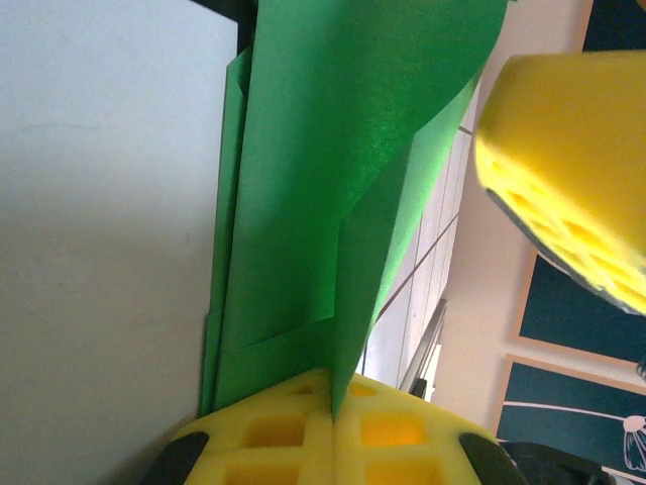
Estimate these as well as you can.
**Question:** How far should the fingers shift up or down, in the wrist frame, to be in line with the green paper at 353,76?
**Answer:** 2.6 inches up

**Question:** what's the forward distance to the green paper at 353,76 from the fingertips along the approach axis
**Answer:** 0.7 inches

